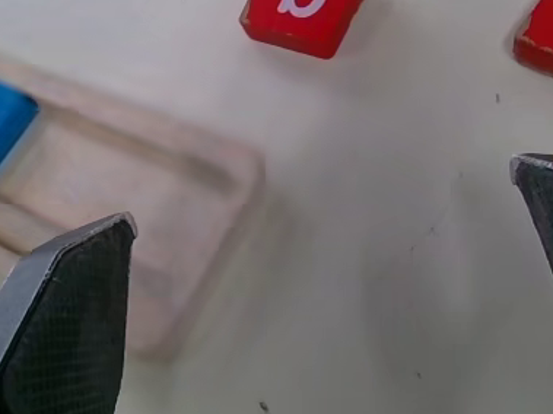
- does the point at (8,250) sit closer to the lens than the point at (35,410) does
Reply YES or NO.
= NO
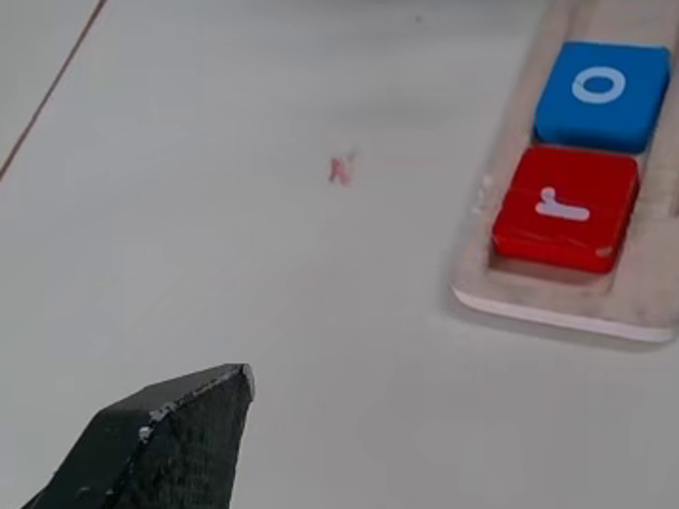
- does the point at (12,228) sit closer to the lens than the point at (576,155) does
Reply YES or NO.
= NO
